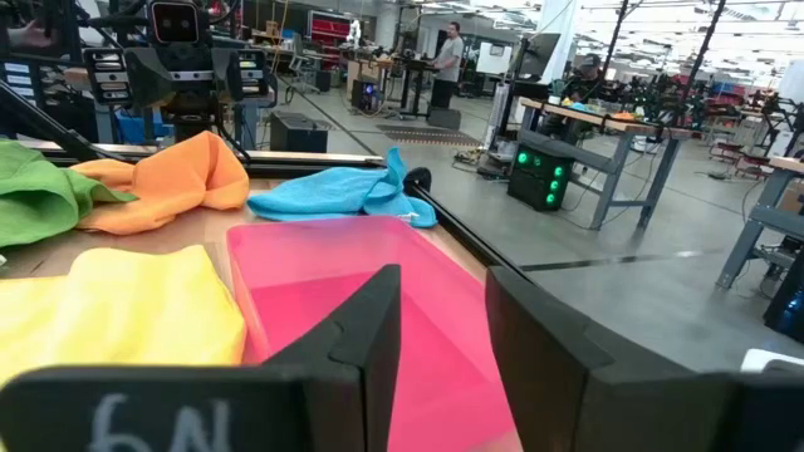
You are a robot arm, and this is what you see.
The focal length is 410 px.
What is the remaining forward travel for the fingers to reach the yellow towel @ (141, 308)?
Roughly 21.0 centimeters
The yellow towel @ (141, 308) — how much sideways and how much up or down to line up?
Left by 24.4 centimeters / down by 13.7 centimeters
